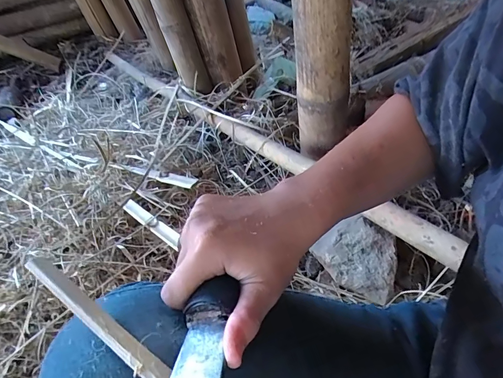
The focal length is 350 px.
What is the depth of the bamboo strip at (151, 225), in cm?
62.0
